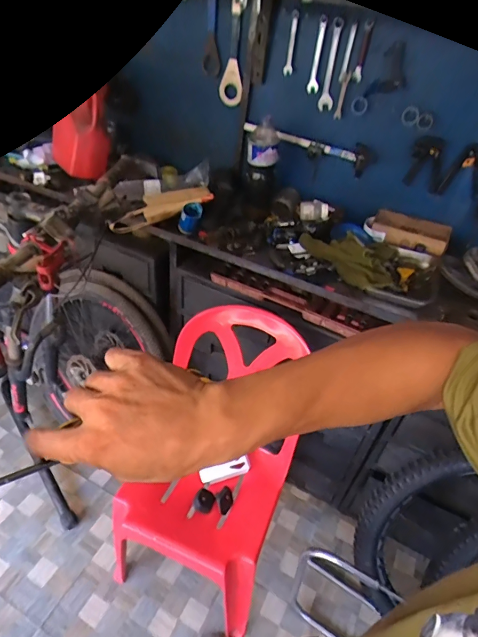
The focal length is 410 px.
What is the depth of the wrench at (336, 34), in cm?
113.6
